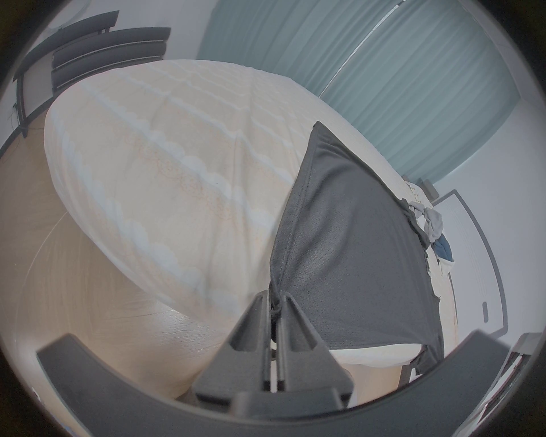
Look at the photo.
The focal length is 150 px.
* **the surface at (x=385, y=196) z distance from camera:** 32.5 cm
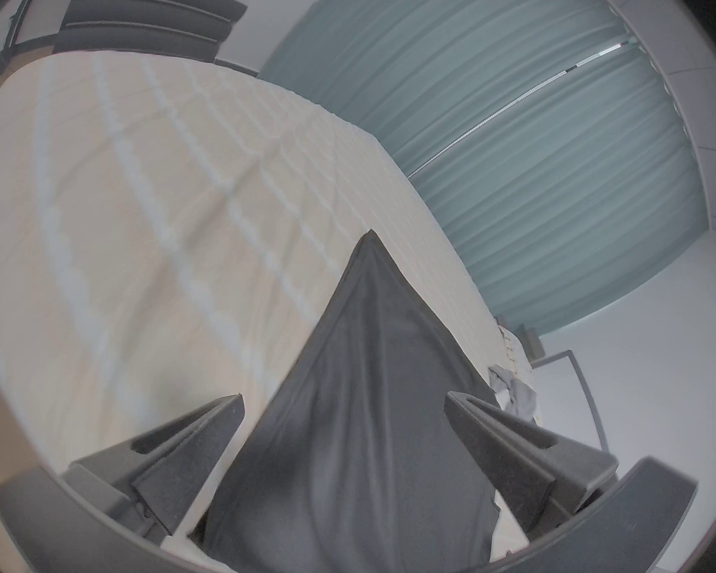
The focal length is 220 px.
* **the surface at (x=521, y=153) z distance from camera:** 109.1 cm
